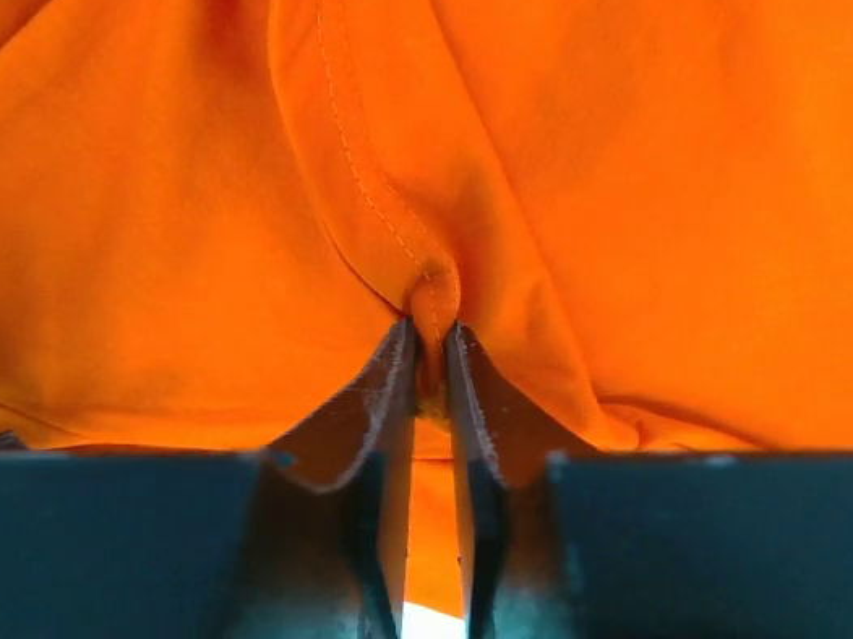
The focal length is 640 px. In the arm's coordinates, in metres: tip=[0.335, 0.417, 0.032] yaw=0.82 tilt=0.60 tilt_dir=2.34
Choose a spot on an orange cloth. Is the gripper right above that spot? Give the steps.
Orange cloth: pixel (615, 112)
Going straight down, the gripper lands at: (430, 339)
Gap right in the picture ~ 0.043 m
Gap up in the picture ~ 0.052 m
Picture right, in the arm's axes = (cos(yaw), sin(yaw)) = (cos(0.82), sin(0.82)) = (0.682, 0.731)
Picture up, in the arm's axes = (-sin(yaw), cos(yaw)) = (-0.731, 0.682)
Move = gap right * picture right + gap up * picture up = 0.043 * (0.682, 0.731) + 0.052 * (-0.731, 0.682) = (-0.009, 0.067) m
Goal = tip + move = (0.335, 0.417) + (-0.009, 0.067) = (0.326, 0.484) m
Length of the move = sqrt((-0.009)**2 + 0.067**2) = 0.068 m
Lined up (within 0.02 m)? 0.068 >= 0.02, so no
